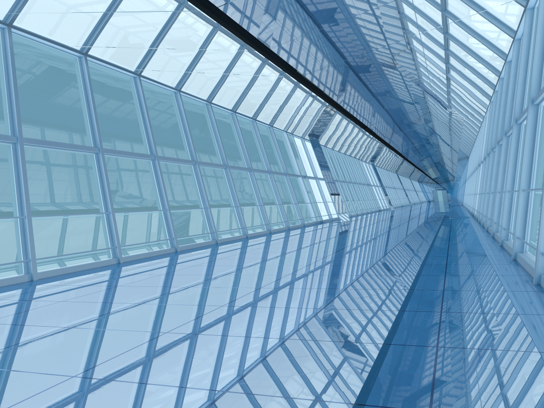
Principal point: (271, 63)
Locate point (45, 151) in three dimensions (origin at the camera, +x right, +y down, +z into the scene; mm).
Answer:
(-23781, 9185, 47320)

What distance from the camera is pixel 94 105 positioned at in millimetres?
9969

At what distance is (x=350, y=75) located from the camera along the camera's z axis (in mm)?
10556

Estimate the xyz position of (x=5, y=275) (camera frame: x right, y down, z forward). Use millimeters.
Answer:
(-26382, 20966, 44451)

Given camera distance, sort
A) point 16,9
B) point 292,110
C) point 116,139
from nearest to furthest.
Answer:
point 16,9 < point 292,110 < point 116,139

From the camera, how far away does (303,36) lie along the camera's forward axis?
25.7 ft

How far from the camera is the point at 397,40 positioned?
29.9 ft

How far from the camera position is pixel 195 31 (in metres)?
7.31

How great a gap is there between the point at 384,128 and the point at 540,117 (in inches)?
1008

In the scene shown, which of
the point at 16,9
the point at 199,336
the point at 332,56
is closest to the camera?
the point at 199,336

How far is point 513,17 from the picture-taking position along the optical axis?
9.45m

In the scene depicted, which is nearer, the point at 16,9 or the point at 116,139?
the point at 16,9

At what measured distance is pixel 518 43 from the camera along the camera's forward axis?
35.5 ft

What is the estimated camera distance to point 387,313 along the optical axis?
377 centimetres

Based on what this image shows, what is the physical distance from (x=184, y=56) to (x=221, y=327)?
622 cm

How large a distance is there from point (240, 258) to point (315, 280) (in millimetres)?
3211

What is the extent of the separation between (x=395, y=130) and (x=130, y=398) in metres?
18.0

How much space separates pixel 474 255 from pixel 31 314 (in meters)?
6.16

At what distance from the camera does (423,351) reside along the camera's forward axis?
279 centimetres

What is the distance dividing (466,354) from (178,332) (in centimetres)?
209

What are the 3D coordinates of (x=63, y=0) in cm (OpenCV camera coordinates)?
(-308, -94, 665)

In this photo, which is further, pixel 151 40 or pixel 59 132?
pixel 59 132

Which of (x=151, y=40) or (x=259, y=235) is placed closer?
(x=151, y=40)
